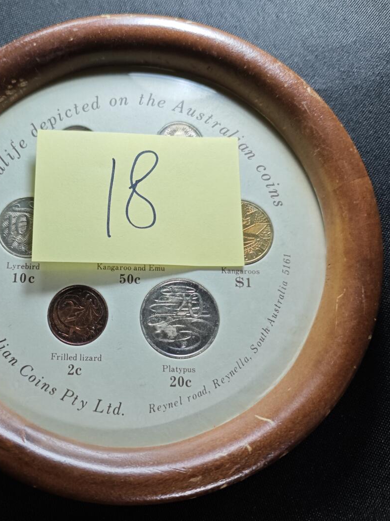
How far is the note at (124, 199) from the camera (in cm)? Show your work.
Edge pixels: (34, 196), (241, 203)
Real span ≈ 7.6 cm
Span in the image = √((241 − 34)² + (203 − 196)²) = 207 px
Focal length ≈ 480 px
Depth = focal length × real span / span in the image = 480 × 7.6 / 207 = 17.6 cm
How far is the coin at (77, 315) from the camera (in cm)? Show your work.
Edge pixels: (47, 315), (108, 315)
Real span ≈ 2.2 cm
Span in the image = 108 − 47 = 61 px
Depth = focal length × real span / span in the image = 480 × 2.2 / 61 = 17.3 cm
